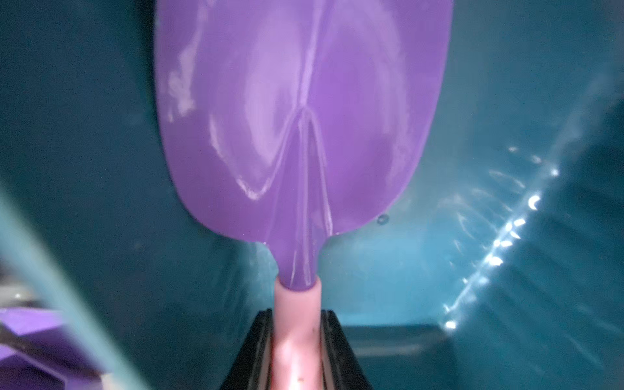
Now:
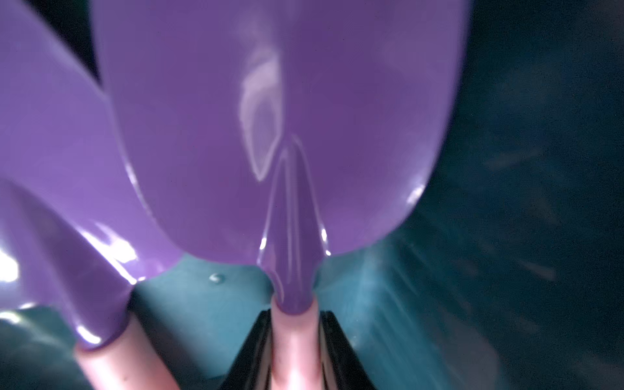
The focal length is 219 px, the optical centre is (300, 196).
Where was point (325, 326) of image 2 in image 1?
on the gripper
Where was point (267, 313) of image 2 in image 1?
on the gripper
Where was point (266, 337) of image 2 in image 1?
on the gripper
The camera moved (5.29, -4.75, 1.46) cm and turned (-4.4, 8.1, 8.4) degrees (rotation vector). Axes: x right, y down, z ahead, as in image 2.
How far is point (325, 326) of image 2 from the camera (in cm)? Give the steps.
Same point in image 1: it moves with the camera, so can't triangulate
Depth by eye ≈ 8.2 cm
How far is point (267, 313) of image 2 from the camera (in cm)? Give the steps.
Same point in image 1: it moves with the camera, so can't triangulate
Depth by eye ≈ 8.8 cm
